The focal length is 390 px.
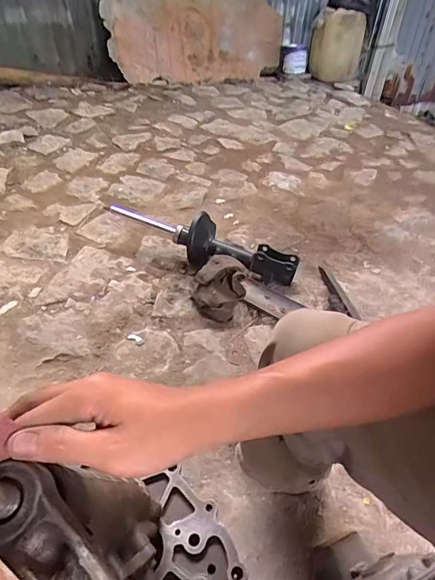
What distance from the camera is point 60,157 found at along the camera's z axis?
1599 millimetres

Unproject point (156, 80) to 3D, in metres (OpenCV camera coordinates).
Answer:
(-0.337, -1.170, 2.182)

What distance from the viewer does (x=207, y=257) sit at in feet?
3.834

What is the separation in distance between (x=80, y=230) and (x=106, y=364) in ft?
1.802

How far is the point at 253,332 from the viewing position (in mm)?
1002

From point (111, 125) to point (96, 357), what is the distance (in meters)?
1.280

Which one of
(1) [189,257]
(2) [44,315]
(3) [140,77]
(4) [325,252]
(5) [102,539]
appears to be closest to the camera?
(5) [102,539]

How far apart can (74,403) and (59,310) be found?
0.871 metres

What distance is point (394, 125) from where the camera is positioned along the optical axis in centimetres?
207.3

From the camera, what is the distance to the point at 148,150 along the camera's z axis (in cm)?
167.7

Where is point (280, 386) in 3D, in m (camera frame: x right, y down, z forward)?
(0.045, 0.069, 0.280)

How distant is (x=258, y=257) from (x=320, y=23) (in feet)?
5.258

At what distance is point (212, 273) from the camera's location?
102.2cm

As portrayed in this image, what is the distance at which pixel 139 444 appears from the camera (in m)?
0.235

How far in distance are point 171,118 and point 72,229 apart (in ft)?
2.983

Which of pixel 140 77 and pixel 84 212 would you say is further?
pixel 140 77

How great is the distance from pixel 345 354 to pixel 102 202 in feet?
4.167

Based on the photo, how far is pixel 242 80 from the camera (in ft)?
7.611

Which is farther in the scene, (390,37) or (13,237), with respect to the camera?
(390,37)

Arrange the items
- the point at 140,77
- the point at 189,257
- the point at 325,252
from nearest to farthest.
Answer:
1. the point at 189,257
2. the point at 325,252
3. the point at 140,77

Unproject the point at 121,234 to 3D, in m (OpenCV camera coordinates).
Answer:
(-0.316, -0.185, 1.297)

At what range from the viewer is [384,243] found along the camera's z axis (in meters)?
1.321

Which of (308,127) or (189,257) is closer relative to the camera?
(189,257)
